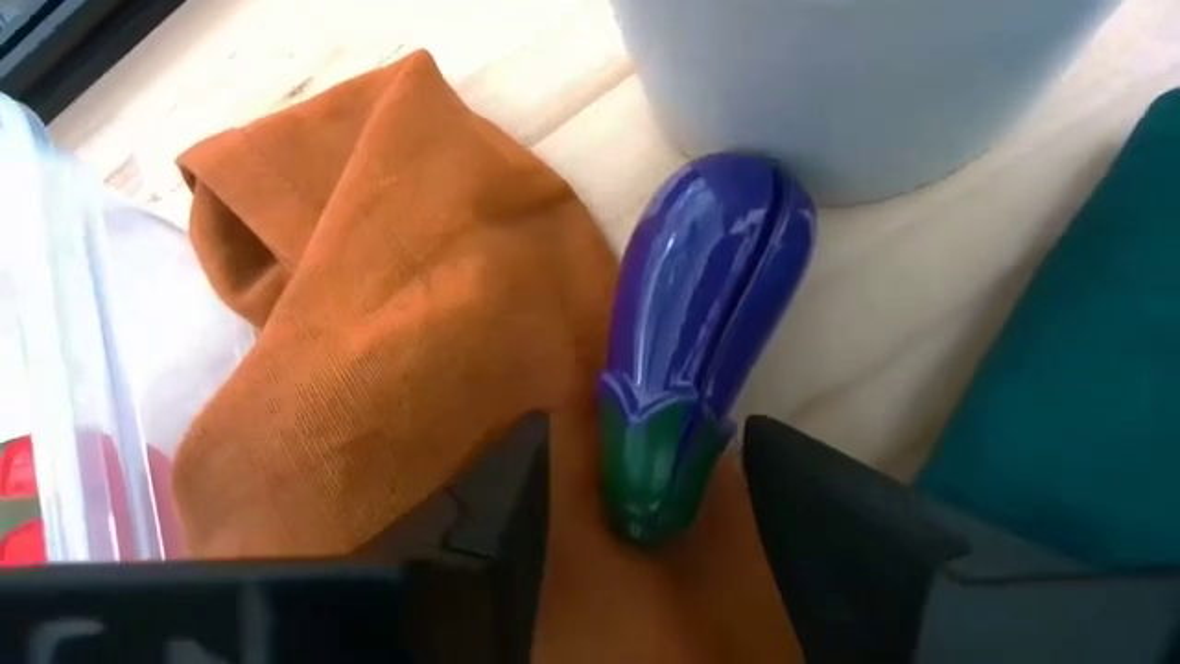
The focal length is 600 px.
Q: Would turning the camera right swing it toward or away from the orange cloth near (402, 249)?
A: away from
Q: To get the white pot near (871, 89) out of the picture by the longest sideways route, do I slide it left or right?
A: left
Q: Which half of a mirrored copy of this photo contains the part of the orange cloth near (402, 249), left or right?
A: right
